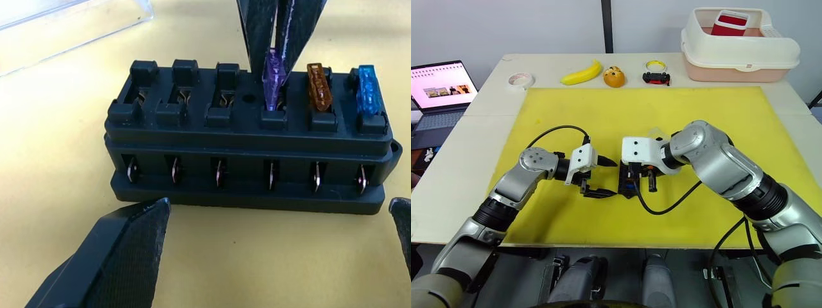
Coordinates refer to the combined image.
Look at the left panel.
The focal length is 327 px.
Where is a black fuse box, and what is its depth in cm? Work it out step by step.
Pixel: (250, 151)
Opposite edges: (249, 207), (256, 83)
Apparent size = sqrt((256 - 249)^2 + (207 - 83)^2) = 124 px
True size: about 4.2 cm
Depth = focal length * true size / apparent size = 327 * 4.2 / 124 = 11.1 cm
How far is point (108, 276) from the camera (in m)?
0.063
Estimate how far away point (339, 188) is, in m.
0.109
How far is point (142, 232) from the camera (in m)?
0.080
